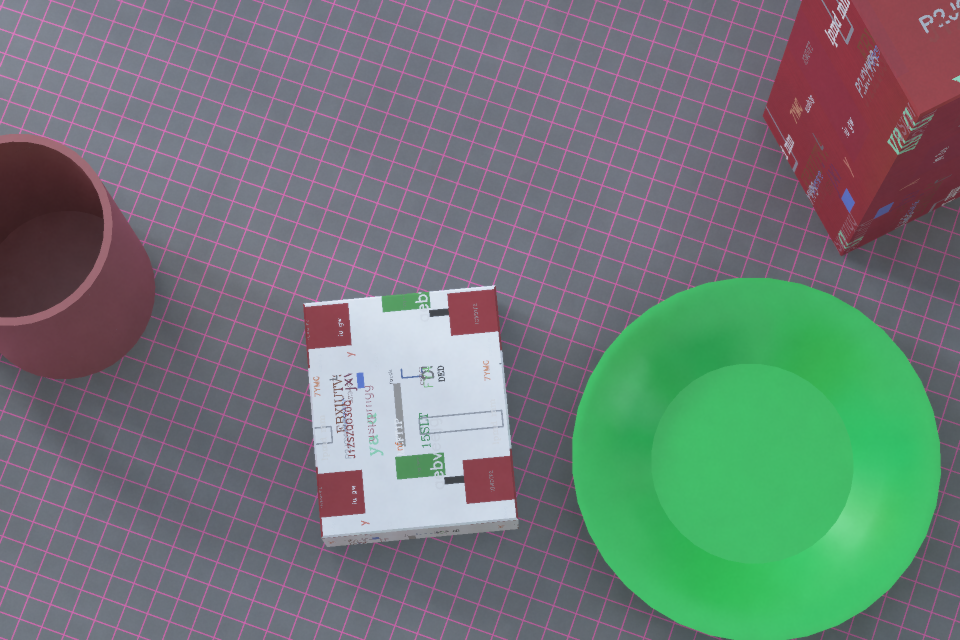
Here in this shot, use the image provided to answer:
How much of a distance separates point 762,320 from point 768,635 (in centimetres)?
12.4

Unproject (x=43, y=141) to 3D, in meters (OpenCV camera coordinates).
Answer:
(-0.159, -0.065, 0.838)

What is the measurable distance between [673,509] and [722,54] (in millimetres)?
190

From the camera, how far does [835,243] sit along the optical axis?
3.031 ft

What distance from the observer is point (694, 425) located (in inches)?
35.76

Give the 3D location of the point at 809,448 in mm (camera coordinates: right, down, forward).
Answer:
(130, 51, 905)

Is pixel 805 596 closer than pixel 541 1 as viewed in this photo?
Yes

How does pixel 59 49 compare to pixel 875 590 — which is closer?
pixel 875 590

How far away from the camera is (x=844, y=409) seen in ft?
2.976

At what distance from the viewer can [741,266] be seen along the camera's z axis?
0.926 m

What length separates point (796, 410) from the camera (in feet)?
2.982

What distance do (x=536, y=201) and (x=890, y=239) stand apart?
0.144m

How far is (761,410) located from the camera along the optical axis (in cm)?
90.9

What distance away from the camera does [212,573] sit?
90.3 centimetres

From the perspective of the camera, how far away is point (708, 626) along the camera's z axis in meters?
0.876

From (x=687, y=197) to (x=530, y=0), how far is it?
4.17 inches
